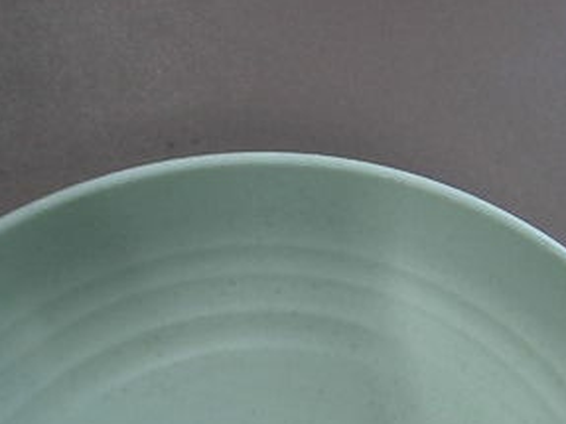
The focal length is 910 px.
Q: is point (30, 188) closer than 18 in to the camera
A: Yes.
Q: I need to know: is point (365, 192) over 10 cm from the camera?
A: Yes.
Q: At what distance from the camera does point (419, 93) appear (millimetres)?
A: 241 mm.
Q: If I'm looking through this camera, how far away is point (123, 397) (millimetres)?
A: 205 mm.
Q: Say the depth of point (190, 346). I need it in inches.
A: 8.2 in.
